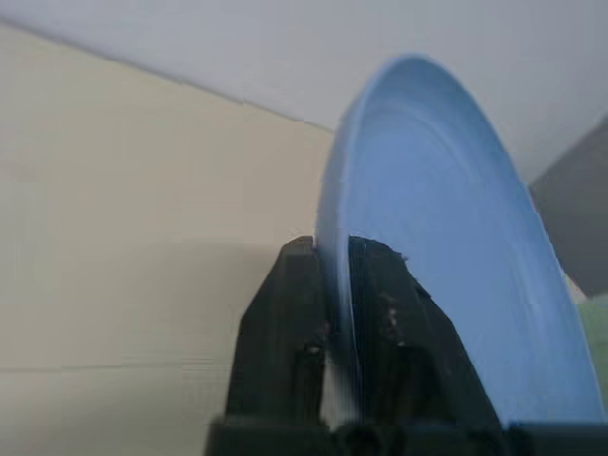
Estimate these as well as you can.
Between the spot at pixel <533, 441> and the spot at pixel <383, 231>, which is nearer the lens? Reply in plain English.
It's the spot at pixel <533, 441>.

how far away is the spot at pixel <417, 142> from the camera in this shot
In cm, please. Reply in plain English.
The spot at pixel <417, 142> sits about 17cm away.

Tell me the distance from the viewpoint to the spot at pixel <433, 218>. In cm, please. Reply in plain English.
Looks like 17cm.

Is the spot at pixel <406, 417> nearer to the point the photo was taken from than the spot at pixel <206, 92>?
Yes.

